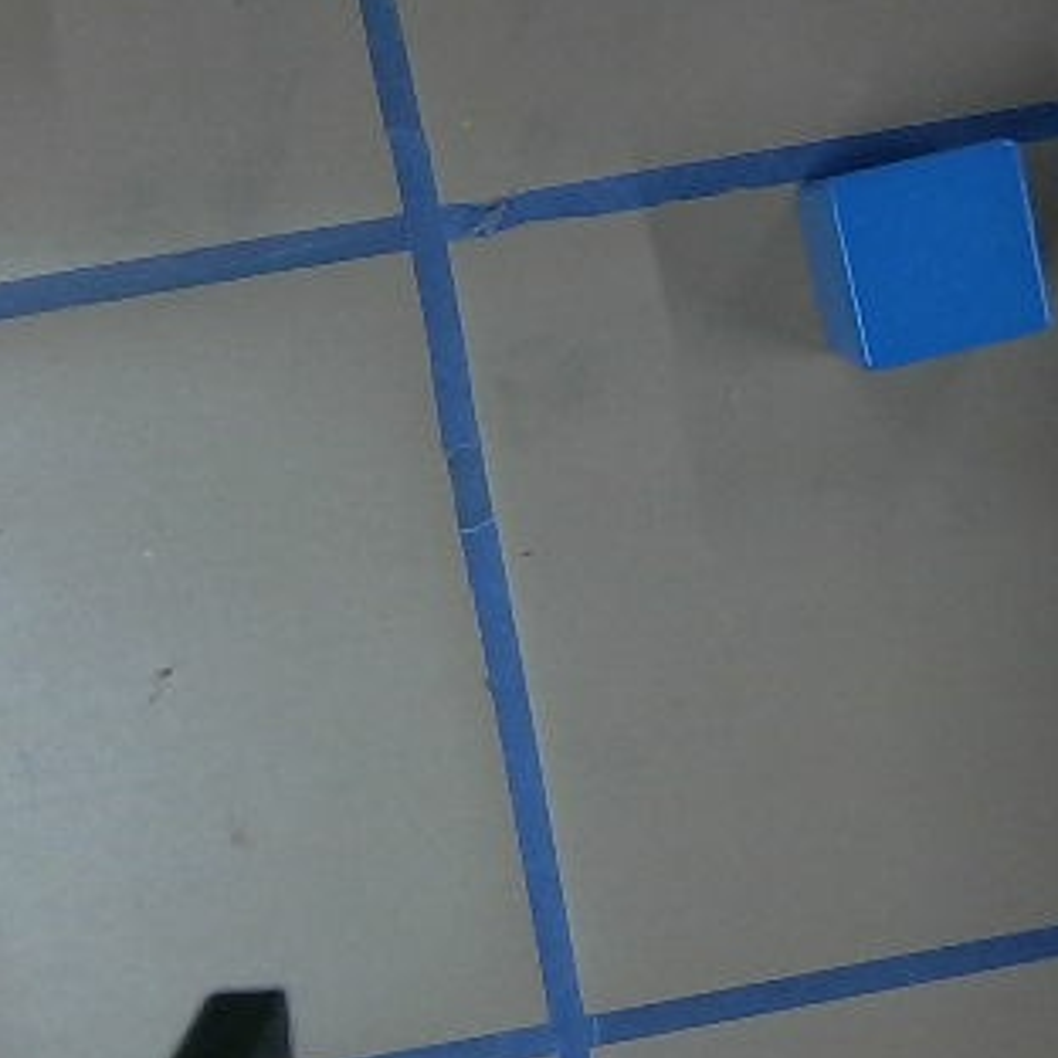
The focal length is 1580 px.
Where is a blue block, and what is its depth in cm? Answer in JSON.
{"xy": [927, 269], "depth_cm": 39.4}
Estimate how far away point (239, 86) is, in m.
0.42
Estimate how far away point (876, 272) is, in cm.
39.4
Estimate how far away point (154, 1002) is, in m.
0.46
